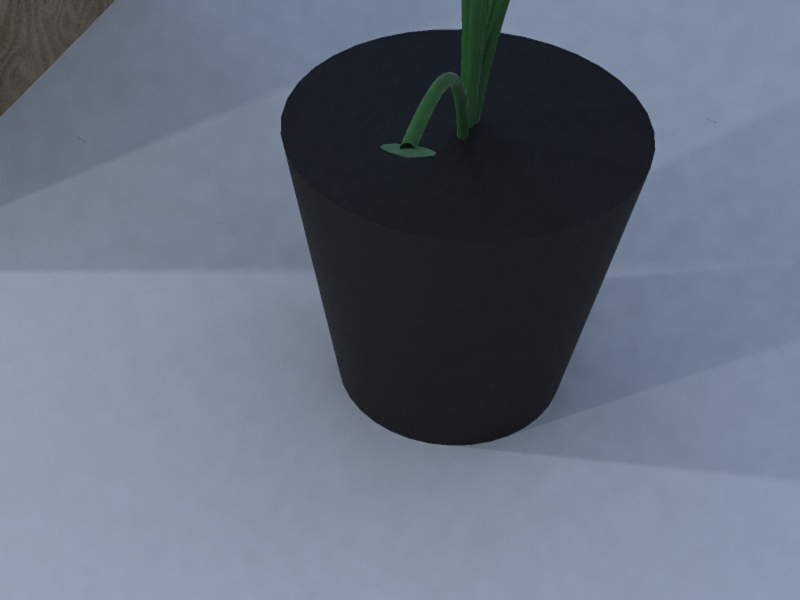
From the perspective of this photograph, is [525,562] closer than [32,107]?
Yes

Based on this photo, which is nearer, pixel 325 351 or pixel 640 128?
pixel 640 128

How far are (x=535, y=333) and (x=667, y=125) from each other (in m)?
0.242

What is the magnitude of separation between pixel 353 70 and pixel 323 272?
7.3 cm

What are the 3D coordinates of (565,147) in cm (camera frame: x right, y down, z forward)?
(5.4, -4.9, 40.4)

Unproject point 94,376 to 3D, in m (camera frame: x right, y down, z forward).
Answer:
(-0.117, 0.029, 0.476)

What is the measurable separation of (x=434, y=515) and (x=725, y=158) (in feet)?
0.854

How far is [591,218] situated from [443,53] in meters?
0.103

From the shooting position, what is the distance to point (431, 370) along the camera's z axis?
0.419 m

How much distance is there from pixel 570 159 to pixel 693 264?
0.157 m

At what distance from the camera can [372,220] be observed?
373 mm

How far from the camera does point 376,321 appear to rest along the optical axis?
1.346ft

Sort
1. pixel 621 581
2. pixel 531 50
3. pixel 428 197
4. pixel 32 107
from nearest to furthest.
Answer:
pixel 428 197
pixel 621 581
pixel 531 50
pixel 32 107

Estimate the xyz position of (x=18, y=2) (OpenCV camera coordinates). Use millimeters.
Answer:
(-183, -143, 598)

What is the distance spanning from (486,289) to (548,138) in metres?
0.059

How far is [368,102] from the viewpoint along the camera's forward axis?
0.420 metres

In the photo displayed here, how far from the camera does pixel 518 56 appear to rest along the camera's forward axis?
17.52 inches

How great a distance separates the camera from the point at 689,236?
0.549 meters

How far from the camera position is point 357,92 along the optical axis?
0.425m

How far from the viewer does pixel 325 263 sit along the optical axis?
1.351 ft

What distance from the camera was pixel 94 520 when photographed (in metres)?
0.425

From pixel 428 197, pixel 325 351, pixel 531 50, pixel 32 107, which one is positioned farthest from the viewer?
pixel 32 107

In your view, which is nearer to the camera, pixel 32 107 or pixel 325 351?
pixel 325 351
